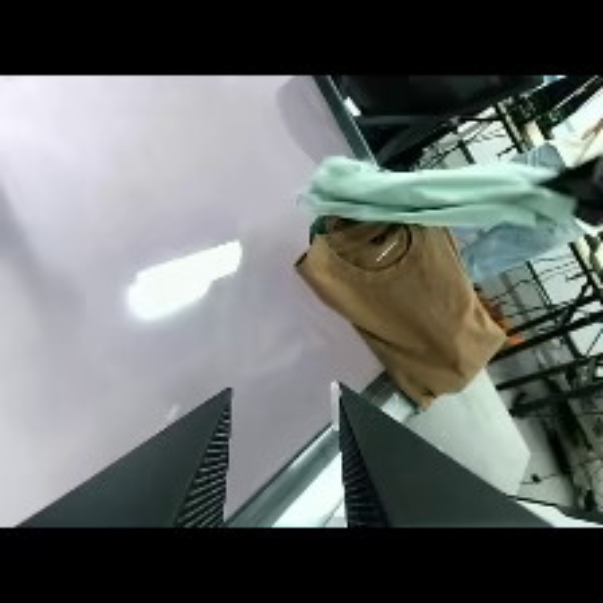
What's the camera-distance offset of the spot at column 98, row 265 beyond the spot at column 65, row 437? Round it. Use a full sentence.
Depth-wise, the spot at column 98, row 265 exceeds the spot at column 65, row 437 by 0.09 m.
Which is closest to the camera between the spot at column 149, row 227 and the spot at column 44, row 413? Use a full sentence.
Of the two, the spot at column 149, row 227 and the spot at column 44, row 413, the one nearest the camera is the spot at column 44, row 413.
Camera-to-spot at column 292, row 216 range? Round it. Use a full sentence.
The spot at column 292, row 216 has a depth from the camera of 0.88 m.
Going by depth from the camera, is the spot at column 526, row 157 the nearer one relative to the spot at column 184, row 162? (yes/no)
no
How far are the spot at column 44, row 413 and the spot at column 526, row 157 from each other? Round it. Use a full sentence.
Measured in 3D, the distance from the spot at column 44, row 413 to the spot at column 526, row 157 is 2.02 m.
